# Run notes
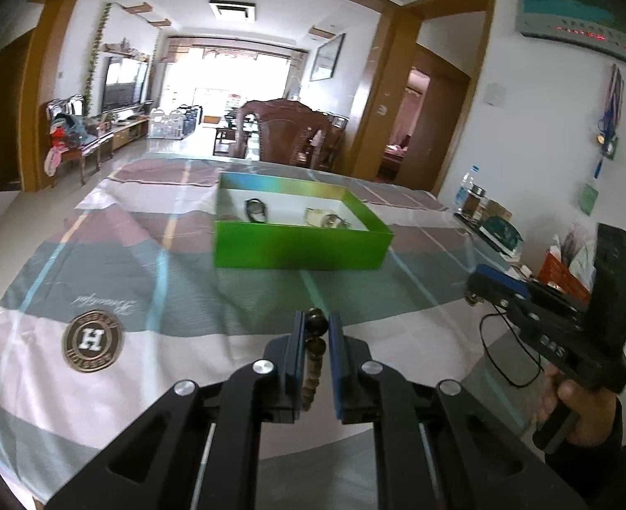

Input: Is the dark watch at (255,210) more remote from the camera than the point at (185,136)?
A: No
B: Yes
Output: A
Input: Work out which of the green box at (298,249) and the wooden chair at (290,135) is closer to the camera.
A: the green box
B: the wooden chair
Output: A
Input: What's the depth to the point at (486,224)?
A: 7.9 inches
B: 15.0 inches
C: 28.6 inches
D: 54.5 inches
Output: C
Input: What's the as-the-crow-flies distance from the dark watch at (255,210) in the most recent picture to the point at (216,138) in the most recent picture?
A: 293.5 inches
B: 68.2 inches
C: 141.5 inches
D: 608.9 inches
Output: C
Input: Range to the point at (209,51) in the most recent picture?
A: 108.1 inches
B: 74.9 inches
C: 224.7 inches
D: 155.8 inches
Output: D
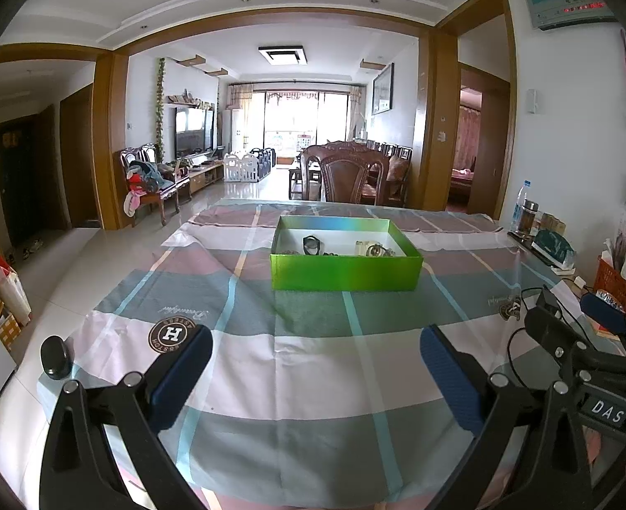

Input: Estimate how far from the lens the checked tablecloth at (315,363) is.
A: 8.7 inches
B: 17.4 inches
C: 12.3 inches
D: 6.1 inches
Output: C
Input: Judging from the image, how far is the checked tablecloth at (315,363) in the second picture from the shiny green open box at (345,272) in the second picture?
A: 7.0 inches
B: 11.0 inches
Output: A
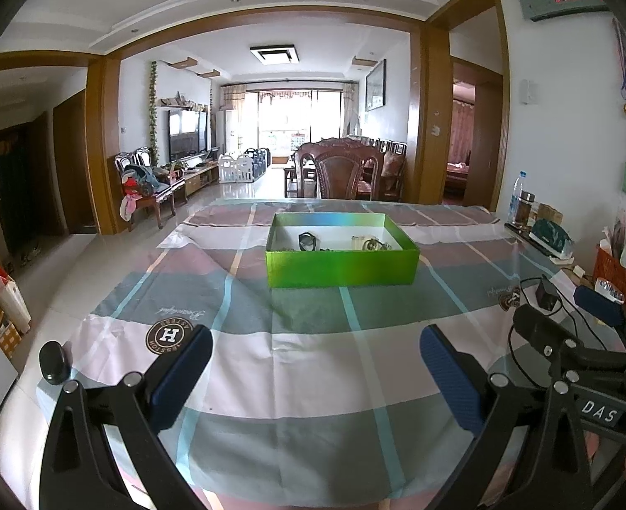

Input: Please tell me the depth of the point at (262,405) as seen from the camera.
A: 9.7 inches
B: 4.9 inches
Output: A
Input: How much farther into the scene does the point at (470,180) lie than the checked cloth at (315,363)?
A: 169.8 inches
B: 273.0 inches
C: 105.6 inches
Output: C
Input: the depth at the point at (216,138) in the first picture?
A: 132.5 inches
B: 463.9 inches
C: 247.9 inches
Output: A
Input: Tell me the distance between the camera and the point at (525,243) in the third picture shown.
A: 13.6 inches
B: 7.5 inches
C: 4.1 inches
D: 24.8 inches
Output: D
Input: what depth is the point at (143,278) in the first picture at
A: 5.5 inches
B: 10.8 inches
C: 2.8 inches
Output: B
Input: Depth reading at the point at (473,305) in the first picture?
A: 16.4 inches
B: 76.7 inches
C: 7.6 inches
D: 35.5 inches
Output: A
